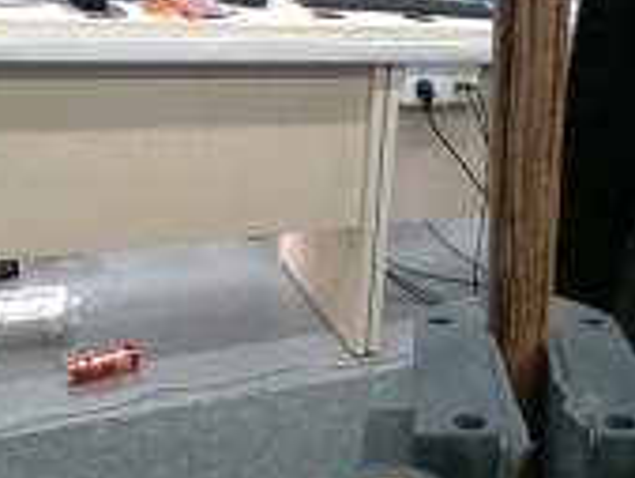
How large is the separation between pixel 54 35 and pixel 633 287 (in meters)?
1.14

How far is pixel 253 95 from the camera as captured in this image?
1.57 m

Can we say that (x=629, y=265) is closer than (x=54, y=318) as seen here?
Yes

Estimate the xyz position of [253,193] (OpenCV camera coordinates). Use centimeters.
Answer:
(-11.7, -8.6, 166.7)

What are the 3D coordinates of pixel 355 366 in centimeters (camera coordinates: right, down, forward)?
(9.3, 29.7, 187.9)

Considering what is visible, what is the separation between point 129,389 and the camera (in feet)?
5.81

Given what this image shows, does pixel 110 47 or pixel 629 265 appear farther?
pixel 629 265

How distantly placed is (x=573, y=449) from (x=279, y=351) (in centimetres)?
187.6

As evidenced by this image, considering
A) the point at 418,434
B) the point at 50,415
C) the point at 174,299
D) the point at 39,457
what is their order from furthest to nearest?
the point at 174,299
the point at 50,415
the point at 39,457
the point at 418,434

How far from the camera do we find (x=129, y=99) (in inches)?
59.00

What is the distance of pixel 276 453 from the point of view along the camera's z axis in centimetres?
156.7

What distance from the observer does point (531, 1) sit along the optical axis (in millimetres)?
90

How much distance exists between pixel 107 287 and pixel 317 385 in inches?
27.48

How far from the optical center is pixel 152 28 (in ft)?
4.76

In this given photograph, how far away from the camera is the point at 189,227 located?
64.95 inches

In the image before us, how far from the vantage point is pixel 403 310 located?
2130mm

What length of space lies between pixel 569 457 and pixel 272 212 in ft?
5.33

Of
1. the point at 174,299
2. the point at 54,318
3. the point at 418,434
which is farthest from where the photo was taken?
the point at 174,299

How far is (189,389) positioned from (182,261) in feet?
2.19

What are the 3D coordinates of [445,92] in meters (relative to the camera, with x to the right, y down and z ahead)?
(0.268, -0.298, 1.681)

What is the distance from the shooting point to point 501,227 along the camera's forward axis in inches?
3.73

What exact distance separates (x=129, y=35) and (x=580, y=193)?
2.871 ft
